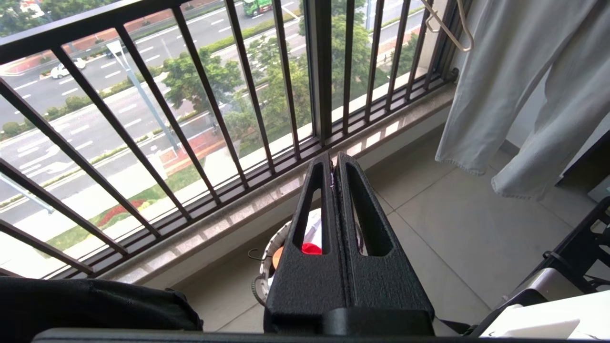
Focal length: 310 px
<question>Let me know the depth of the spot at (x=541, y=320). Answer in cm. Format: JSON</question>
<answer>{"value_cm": 35.0}</answer>
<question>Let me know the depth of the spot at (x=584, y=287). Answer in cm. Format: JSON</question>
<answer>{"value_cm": 49.1}</answer>
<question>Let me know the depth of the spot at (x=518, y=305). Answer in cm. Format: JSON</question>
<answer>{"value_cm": 45.8}</answer>
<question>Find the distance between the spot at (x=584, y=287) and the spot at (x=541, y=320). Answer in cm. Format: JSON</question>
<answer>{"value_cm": 22.6}</answer>
